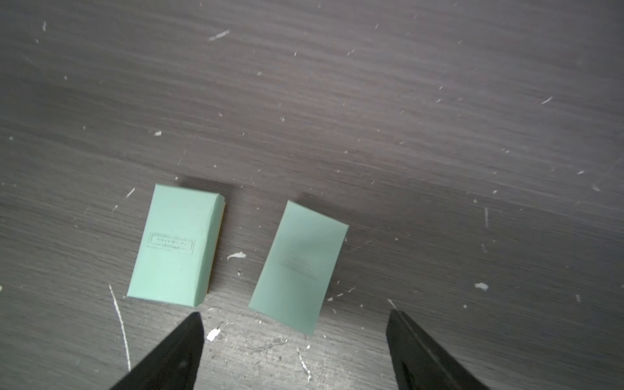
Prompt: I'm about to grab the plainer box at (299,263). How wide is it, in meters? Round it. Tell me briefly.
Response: I'd say 0.05 m.

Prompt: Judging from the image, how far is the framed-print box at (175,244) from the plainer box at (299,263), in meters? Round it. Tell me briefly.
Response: approx 0.09 m

